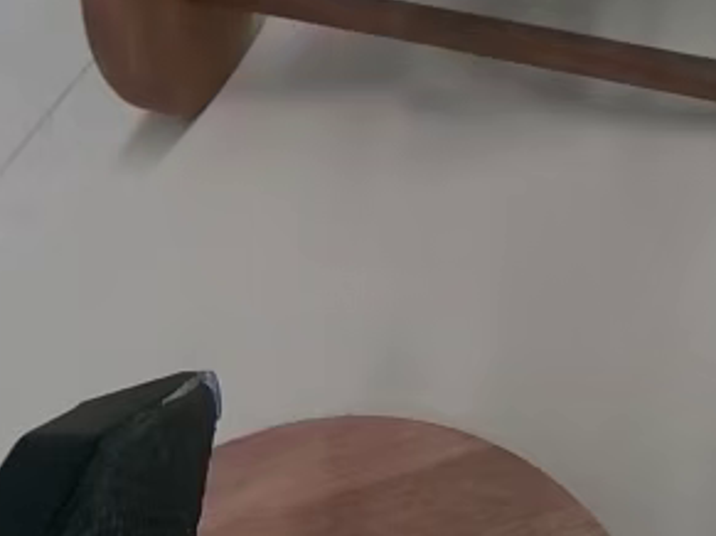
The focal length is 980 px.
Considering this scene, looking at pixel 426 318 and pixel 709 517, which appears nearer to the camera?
pixel 709 517

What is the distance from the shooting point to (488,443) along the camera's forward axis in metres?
0.208

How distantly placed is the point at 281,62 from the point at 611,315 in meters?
0.174

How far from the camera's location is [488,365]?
0.245 meters

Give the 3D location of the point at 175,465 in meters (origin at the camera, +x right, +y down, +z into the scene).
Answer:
(-0.017, 0.018, 0.092)

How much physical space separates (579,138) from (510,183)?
2.7 centimetres

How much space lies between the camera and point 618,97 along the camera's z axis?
303mm

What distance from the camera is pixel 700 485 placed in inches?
8.13

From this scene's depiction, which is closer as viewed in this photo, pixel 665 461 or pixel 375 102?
pixel 665 461

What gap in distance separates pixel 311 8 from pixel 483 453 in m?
0.163

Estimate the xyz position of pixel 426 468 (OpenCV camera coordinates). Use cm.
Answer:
(1.5, 4.3, 20.8)

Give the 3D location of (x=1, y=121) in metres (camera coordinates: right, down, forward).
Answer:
(-0.135, -0.056, 0.394)

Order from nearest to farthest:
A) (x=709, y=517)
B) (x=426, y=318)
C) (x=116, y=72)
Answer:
1. (x=709, y=517)
2. (x=426, y=318)
3. (x=116, y=72)

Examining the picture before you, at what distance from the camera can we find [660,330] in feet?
0.783

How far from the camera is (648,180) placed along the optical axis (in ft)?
0.903

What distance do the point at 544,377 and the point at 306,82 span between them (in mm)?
160

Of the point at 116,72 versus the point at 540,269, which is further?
the point at 116,72

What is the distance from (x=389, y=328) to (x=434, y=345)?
1.4 cm

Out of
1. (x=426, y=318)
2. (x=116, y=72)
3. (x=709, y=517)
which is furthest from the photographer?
(x=116, y=72)

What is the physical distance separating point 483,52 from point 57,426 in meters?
0.239

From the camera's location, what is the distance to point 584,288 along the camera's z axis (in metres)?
0.254

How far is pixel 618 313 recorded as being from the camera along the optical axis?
24.6 centimetres

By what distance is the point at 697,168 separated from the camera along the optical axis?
27.4 cm
